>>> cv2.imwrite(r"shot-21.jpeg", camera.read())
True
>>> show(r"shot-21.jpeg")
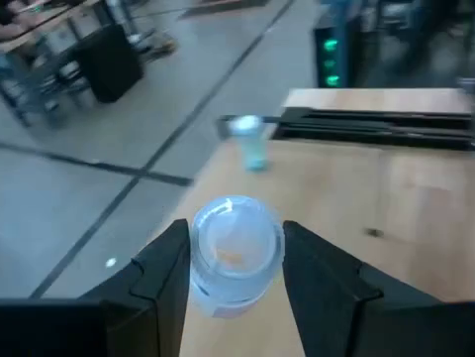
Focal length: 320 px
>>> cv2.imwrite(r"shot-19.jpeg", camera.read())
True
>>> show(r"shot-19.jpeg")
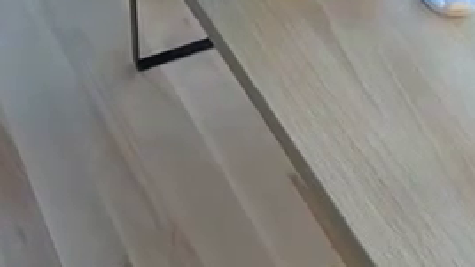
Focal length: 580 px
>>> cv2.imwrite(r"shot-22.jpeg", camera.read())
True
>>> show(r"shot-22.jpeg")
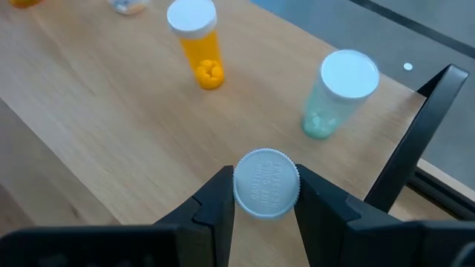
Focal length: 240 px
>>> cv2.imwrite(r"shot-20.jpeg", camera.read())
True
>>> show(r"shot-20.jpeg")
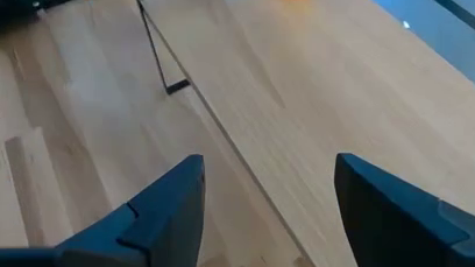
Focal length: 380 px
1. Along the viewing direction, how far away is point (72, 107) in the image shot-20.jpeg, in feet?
1.6
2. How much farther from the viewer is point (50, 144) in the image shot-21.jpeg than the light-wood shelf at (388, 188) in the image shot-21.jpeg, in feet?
7.8
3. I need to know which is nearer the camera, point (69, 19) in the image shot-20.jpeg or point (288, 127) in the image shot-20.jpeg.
point (288, 127) in the image shot-20.jpeg
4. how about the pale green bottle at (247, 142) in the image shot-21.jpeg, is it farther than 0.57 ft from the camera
yes
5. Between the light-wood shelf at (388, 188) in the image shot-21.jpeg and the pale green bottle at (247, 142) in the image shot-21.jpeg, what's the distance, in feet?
0.9
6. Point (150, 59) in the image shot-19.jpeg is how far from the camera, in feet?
1.6
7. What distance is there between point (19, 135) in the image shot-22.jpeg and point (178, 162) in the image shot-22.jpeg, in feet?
1.1
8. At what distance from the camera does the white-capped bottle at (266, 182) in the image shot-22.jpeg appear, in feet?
0.3
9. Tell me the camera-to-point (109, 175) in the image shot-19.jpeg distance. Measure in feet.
1.4
